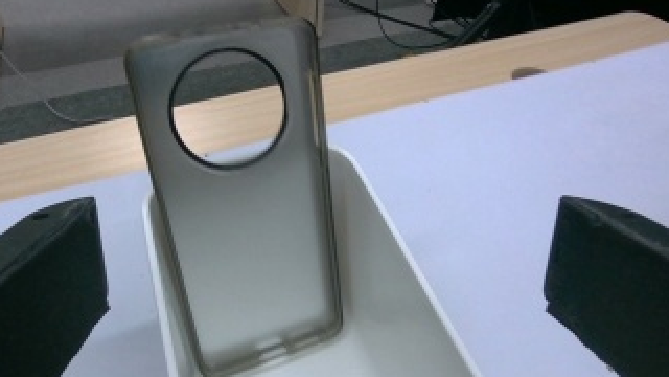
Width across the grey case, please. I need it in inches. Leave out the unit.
3
